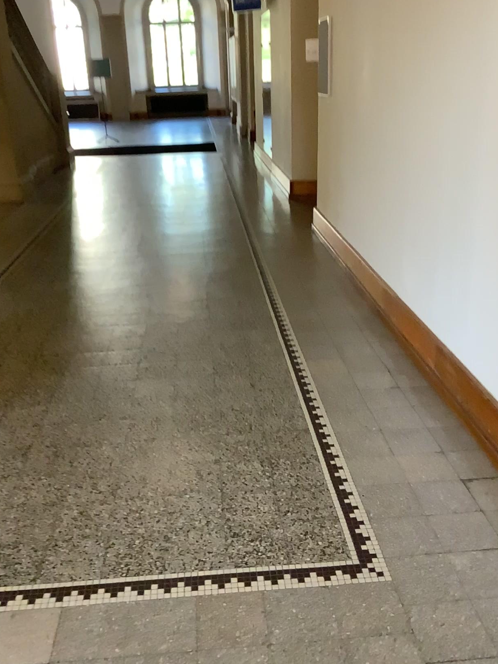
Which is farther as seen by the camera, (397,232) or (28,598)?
(397,232)

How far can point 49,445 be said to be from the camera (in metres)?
2.82

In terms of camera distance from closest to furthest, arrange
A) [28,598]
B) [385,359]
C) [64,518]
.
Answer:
[28,598] < [64,518] < [385,359]

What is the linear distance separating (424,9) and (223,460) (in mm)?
2279

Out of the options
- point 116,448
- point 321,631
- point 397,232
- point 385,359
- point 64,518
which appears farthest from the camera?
point 397,232

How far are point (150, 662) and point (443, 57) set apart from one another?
263cm

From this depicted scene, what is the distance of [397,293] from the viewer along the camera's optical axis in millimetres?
3881

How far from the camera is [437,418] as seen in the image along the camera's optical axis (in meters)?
2.93

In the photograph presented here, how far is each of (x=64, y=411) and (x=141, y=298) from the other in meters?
1.60

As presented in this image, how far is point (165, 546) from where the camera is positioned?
2.21 meters

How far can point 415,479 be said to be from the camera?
98.5 inches

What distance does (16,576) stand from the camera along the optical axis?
2.09 meters

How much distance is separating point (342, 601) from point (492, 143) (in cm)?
173

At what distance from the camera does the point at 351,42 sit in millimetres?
4470

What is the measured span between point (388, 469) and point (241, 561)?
0.75 meters

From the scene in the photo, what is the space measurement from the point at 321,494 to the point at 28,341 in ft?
7.40

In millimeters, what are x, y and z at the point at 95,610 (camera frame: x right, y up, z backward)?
(-456, -825, -1953)

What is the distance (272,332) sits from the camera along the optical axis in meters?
3.93

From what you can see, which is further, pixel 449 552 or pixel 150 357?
pixel 150 357

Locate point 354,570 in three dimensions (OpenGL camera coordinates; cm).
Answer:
(33, -75, -207)

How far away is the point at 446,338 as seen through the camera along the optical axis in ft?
10.3

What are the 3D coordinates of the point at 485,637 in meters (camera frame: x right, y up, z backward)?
(0.65, -0.84, -1.83)
